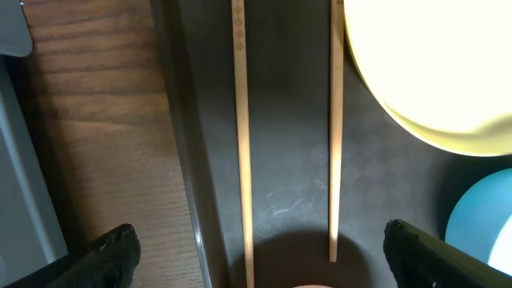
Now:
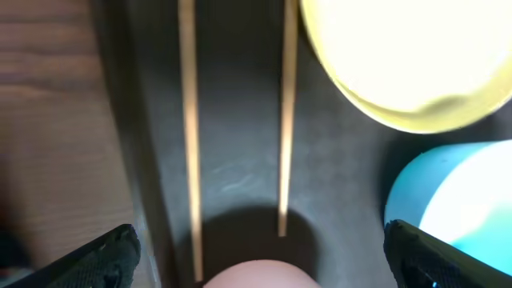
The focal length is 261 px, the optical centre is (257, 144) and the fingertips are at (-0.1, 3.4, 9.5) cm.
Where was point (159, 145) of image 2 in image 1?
[215, 171]
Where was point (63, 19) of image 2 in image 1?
[135, 64]
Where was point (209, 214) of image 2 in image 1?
[260, 237]
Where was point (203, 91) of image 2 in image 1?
[254, 123]
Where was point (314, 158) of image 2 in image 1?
[365, 183]
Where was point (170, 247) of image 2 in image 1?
[225, 270]
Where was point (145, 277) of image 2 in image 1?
out of view
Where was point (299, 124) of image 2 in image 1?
[349, 148]
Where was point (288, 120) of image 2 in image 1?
[337, 144]
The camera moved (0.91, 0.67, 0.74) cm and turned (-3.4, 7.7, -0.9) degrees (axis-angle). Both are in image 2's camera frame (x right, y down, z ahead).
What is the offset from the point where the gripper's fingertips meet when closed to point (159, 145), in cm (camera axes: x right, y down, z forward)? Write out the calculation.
Match in image 1: (215, 171)
Lens distortion: small
Corrected for the turn = (215, 171) rotated by (3.4, -7.7, 0.9) degrees = (178, 155)
Disparity in x = 178 - 159 = 19 px
Pixels from centre = 178 - 257 = -79 px
Depth = (focal length * move right - pixels from centre * move ahead) / disparity = (261 * 0.91 - (-79) * 0.74) / 19 = (237.51 - (-58.46)) / 19 = 295.97 / 19 = 15.6 cm
Right of the camera = (x - centre x) * depth / focal length = (159 - 257) * 15.6 / 261 = -5.9 cm
Down from the camera = (y - centre y) * depth / focal length = (145 - 144) * 15.6 / 261 = 0.1 cm
From the fingertips = (right, down, depth) - fingertips = (-5.9, 0.1, 15.6) - (-0.1, 3.4, 9.5) = (-5.8, -3.3, 6.1) cm
Between the fingers? no
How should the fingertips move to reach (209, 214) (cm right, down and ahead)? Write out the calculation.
Match in image 1: (260, 237)
Lens distortion: small
Corrected for the turn = (260, 237) rotated by (3.4, -7.7, 0.9) degrees = (224, 220)
Disparity in x = 224 - 209 = 15 px
Pixels from centre = 224 - 257 = -33 px
Depth = (focal length * move right - pixels from centre * move ahead) / disparity = (261 * 0.91 - (-33) * 0.74) / 15 = (237.51 - (-24.42)) / 15 = 261.93 / 15 = 17.5 cm
Right of the camera = (x - centre x) * depth / focal length = (209 - 257) * 17.5 / 261 = -3.2 cm
Down from the camera = (y - centre y) * depth / focal length = (214 - 144) * 17.5 / 261 = 4.7 cm
From the fingertips = (right, down, depth) - fingertips = (-3.2, 4.7, 17.5) - (-0.1, 3.4, 9.5) = (-3.1, 1.3, 8.0) cm
Between the fingers? no
